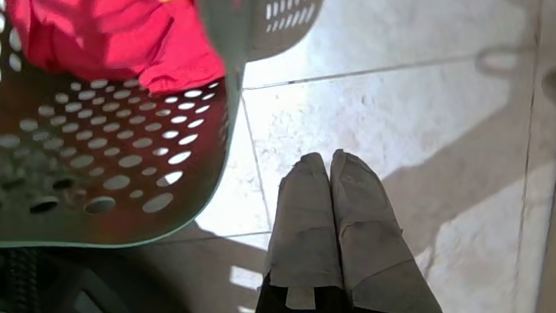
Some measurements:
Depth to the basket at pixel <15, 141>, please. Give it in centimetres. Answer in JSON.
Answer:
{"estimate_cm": 36.2}
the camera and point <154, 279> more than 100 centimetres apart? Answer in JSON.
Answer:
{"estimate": false}
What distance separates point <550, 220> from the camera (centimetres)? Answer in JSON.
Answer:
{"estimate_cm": 58.0}
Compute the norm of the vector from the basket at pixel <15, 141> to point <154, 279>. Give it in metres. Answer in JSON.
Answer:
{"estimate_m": 0.358}
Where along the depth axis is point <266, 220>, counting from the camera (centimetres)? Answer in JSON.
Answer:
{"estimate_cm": 62.3}
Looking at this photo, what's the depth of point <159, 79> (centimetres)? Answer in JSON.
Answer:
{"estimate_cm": 43.3}
